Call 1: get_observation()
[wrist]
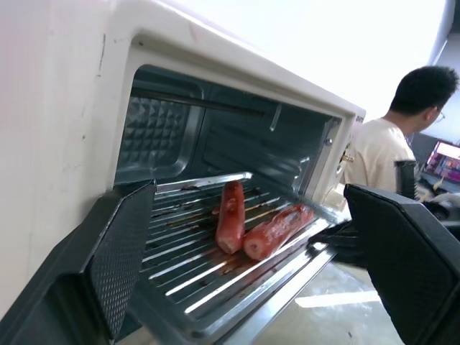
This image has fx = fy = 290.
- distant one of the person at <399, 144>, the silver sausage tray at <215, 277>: the person
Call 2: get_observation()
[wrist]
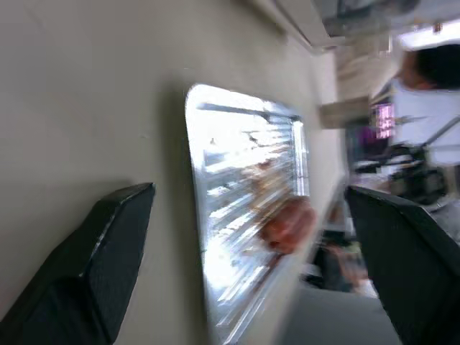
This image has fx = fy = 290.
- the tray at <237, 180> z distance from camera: 17 cm
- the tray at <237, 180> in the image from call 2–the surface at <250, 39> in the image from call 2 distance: 10 cm
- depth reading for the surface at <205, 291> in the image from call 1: 19 cm
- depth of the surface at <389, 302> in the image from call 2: 7 cm
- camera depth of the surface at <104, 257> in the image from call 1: 6 cm
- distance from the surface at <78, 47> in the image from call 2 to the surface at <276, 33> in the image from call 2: 20 cm
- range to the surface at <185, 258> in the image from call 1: 23 cm
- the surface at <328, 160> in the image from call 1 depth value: 35 cm
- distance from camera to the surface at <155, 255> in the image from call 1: 23 cm
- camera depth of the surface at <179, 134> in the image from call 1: 45 cm
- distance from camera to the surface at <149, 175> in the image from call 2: 11 cm
